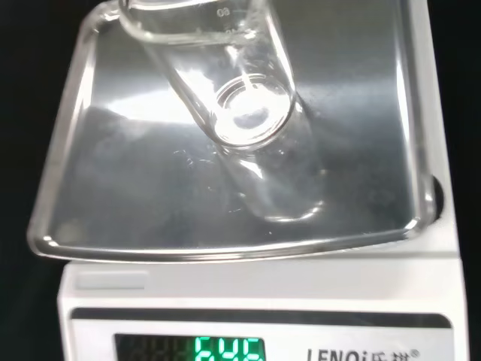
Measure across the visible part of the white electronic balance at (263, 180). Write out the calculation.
Physical size ≈ 19.6 cm
Edges: (42, 180), (449, 180)
Apparent size = 449 - 42 = 407 px
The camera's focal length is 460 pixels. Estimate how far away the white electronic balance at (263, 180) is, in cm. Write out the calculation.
Distance from the camera = focal length × physical size / apparent size = 460 × 19.6 / 407 = 22.2 cm
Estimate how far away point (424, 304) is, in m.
0.175
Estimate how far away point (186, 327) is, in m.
0.196
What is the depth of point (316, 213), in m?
0.195
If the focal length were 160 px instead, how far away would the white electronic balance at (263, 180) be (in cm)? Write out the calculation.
Distance from the camera = focal length × physical size / apparent size = 160 × 19.6 / 407 = 7.7 cm
